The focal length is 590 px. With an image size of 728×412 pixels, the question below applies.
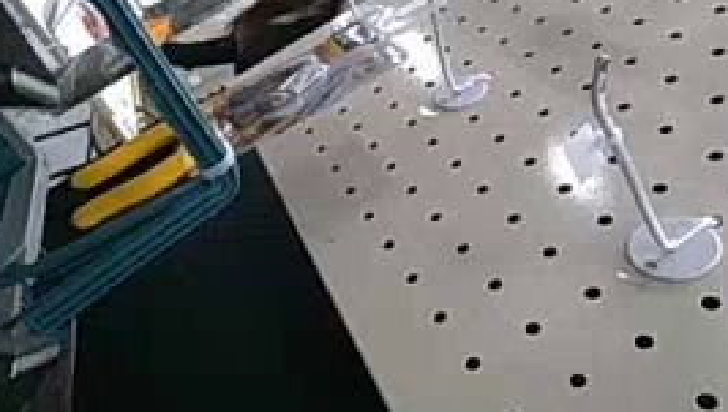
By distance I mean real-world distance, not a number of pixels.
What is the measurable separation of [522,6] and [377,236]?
22.3 centimetres

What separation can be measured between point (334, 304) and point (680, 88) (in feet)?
0.69

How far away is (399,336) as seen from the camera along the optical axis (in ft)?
0.90

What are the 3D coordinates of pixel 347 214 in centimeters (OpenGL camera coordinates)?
(-1.0, -0.5, -35.0)

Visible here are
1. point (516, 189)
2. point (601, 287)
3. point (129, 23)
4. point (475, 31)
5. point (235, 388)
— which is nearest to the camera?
point (129, 23)

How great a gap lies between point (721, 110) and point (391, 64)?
0.16m

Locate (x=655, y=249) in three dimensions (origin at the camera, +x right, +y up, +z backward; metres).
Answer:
(0.120, -0.018, -0.257)

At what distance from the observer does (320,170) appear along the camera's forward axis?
39.3cm

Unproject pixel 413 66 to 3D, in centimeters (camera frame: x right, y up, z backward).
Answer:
(3.5, 10.2, -44.2)

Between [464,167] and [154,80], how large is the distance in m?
0.19

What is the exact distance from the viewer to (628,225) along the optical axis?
275mm

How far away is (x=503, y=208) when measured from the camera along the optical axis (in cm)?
30.9

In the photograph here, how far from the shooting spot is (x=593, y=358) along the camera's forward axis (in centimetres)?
23.6

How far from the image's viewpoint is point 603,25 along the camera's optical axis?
389 millimetres

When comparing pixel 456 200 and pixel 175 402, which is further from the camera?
pixel 456 200

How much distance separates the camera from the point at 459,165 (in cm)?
35.0

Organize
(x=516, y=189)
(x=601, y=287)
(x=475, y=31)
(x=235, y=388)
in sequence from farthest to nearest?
1. (x=475, y=31)
2. (x=516, y=189)
3. (x=235, y=388)
4. (x=601, y=287)

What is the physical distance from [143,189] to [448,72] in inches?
7.85

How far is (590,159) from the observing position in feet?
0.71

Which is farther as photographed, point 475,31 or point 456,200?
point 475,31

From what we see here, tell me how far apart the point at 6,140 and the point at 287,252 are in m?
0.18

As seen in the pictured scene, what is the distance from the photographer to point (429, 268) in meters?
0.30

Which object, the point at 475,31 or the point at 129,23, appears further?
the point at 475,31
